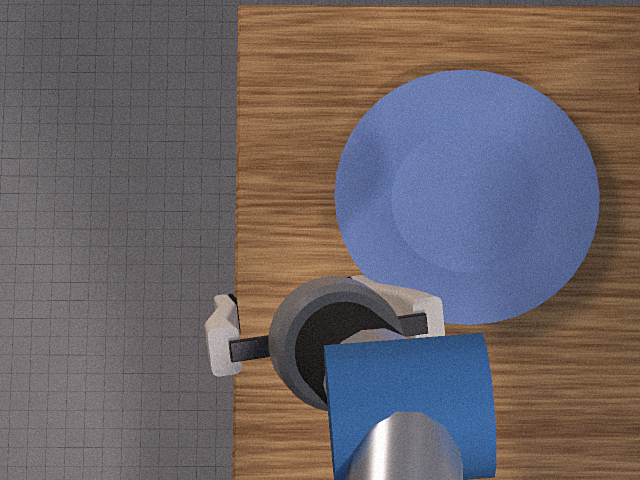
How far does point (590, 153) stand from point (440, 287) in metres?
0.136

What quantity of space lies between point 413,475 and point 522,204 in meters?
0.505

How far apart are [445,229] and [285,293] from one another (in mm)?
115

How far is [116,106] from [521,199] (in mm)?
802

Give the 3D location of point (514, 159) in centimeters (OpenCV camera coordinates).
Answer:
(13.1, -5.4, 143.3)

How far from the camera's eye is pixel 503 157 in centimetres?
143.4

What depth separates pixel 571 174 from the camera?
1.422m

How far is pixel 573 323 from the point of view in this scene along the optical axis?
1409mm

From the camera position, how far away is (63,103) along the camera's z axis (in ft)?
7.037

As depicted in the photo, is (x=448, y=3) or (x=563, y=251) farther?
(x=448, y=3)

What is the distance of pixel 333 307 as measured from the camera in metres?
1.132

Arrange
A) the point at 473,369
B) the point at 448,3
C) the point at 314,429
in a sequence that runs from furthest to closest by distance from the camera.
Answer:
the point at 448,3
the point at 314,429
the point at 473,369

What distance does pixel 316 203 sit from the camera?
143.0 centimetres

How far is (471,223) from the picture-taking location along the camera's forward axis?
55.98 inches

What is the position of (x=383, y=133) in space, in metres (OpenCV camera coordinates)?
(0.043, -0.072, 1.430)

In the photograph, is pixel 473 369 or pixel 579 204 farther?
pixel 579 204

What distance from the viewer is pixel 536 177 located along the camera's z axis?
143.0 centimetres

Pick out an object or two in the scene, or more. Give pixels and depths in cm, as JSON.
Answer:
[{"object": "plate", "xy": [468, 194], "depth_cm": 142.7}]
